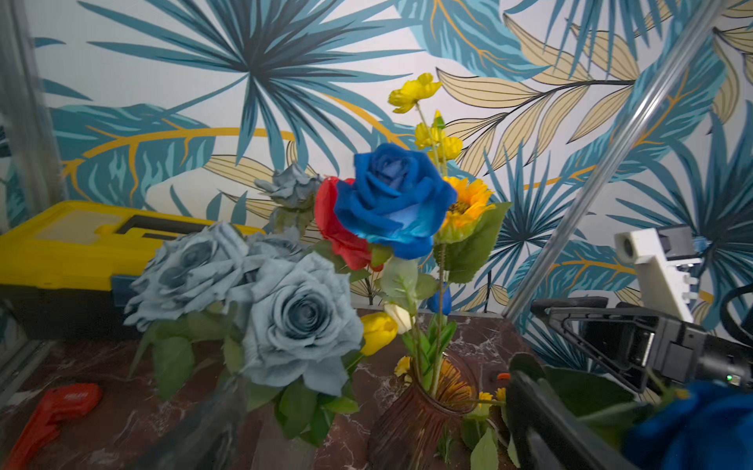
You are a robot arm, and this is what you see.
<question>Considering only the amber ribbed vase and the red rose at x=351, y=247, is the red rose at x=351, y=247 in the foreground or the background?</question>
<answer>The foreground.</answer>
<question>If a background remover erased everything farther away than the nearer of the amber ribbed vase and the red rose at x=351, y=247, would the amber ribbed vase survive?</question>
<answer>No.</answer>
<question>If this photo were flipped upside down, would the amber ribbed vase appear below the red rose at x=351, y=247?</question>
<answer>No.</answer>
